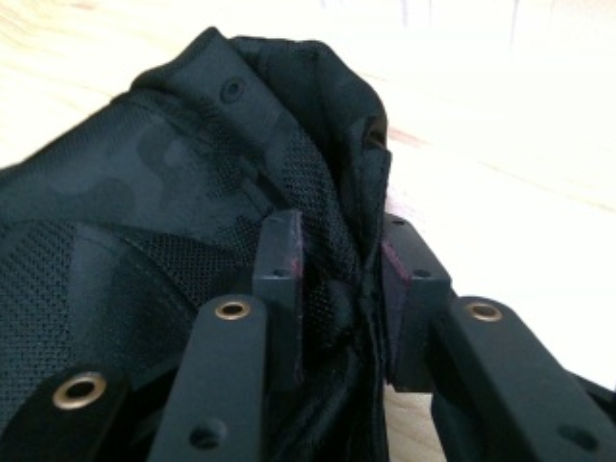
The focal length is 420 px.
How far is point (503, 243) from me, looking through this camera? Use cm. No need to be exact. 14 cm
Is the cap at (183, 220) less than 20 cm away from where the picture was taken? yes
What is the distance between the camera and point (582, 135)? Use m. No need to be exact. 0.15 m
